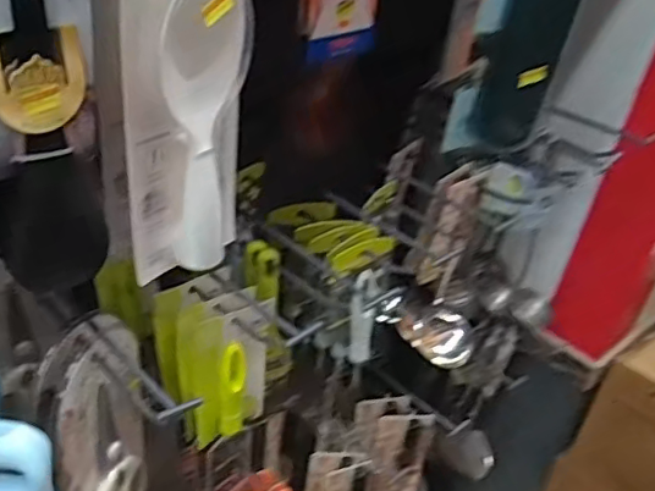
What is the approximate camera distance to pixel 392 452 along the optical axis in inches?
39.09

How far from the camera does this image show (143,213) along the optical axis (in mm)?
477

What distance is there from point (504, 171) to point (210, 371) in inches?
19.90

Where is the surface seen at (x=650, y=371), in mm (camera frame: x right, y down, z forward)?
(495, 202, 1141)

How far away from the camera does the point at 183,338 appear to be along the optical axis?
60.6cm

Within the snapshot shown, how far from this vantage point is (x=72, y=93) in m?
0.397

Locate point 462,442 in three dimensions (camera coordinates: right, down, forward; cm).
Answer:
(24.1, 36.4, 128.0)

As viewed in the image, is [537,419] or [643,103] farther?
[537,419]

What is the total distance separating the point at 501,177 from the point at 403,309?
0.218 m

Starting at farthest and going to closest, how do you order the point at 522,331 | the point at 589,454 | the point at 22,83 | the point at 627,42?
the point at 589,454 → the point at 522,331 → the point at 627,42 → the point at 22,83

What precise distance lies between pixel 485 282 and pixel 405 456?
1.028 feet

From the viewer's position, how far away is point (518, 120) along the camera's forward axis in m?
0.709

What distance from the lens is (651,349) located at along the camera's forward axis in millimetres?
1179

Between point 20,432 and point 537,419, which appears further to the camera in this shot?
point 537,419

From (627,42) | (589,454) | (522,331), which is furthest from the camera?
(589,454)

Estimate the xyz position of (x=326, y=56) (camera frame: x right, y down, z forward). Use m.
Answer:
(-0.004, -0.166, 0.639)

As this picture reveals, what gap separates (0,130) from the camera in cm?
37.8

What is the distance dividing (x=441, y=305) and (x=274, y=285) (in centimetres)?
33.2

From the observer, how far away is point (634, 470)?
1210mm

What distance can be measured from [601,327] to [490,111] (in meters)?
0.750

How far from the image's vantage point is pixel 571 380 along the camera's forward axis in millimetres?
1220

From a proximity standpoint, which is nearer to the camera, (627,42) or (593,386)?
(627,42)

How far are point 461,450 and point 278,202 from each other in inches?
26.09
